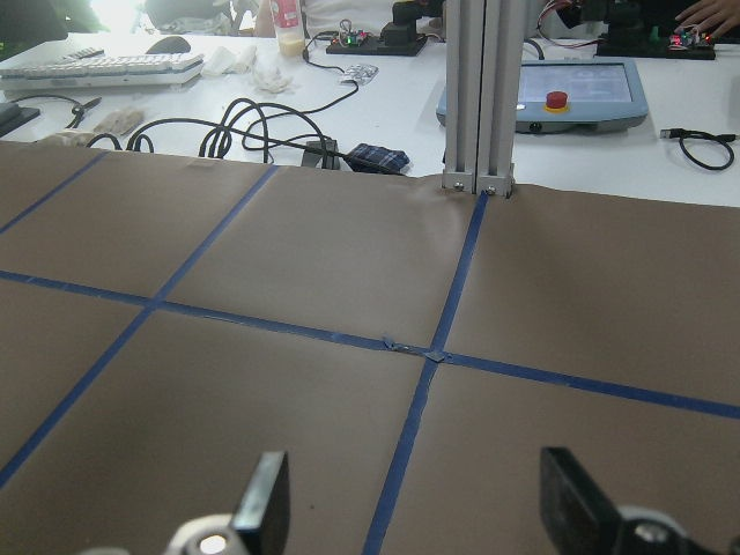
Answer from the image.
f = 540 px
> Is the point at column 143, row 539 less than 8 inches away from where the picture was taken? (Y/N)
N
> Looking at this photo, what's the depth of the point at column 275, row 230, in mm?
528 millimeters
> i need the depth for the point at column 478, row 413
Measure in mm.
352 millimeters
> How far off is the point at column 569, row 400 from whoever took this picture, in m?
0.353 meters
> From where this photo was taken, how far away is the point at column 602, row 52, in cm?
98.3 centimeters
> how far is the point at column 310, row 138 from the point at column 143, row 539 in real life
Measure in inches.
25.0 inches
